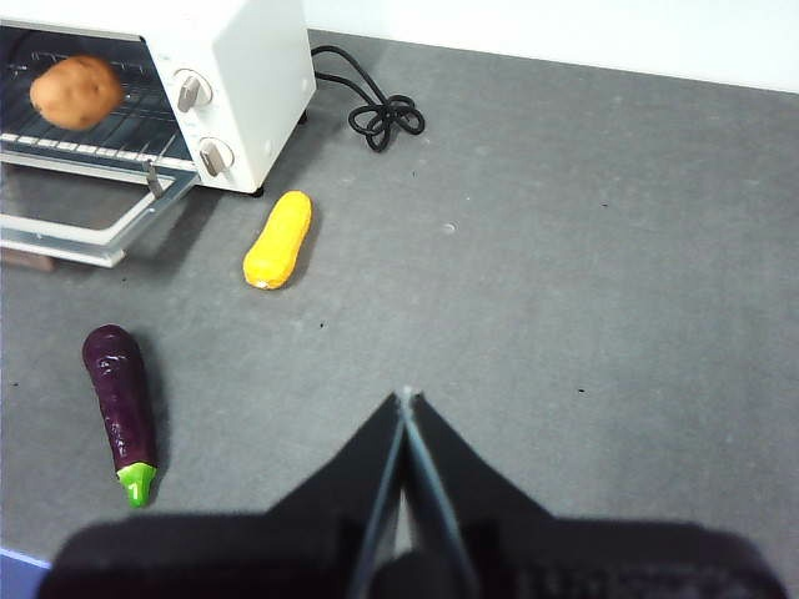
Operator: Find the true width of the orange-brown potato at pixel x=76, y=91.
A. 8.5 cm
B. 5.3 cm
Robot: A. 8.5 cm
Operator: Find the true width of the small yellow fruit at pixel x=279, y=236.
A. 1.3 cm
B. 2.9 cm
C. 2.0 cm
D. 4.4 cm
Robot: D. 4.4 cm
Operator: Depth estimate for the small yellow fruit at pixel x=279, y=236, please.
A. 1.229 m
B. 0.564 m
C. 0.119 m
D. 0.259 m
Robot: B. 0.564 m
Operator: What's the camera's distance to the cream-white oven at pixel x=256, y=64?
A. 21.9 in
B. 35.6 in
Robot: A. 21.9 in
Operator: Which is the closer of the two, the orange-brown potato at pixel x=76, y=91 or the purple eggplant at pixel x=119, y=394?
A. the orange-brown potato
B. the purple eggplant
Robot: B. the purple eggplant
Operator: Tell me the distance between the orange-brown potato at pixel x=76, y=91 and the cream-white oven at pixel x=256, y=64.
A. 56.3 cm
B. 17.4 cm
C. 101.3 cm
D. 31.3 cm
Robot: B. 17.4 cm
